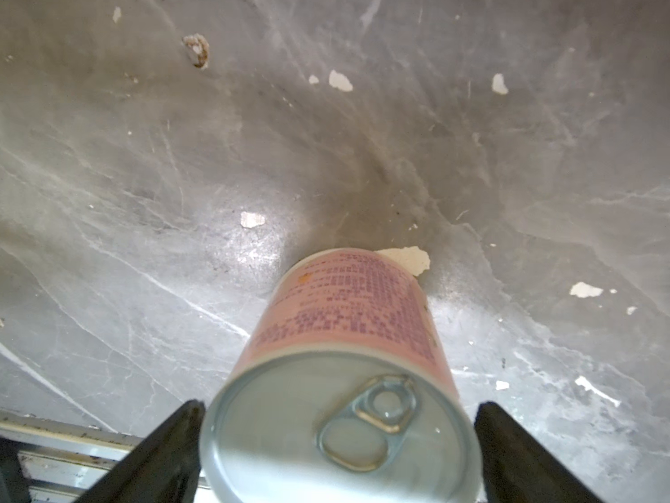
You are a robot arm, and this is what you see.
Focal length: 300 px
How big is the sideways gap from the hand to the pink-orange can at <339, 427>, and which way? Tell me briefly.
Approximately 0.1 cm right.
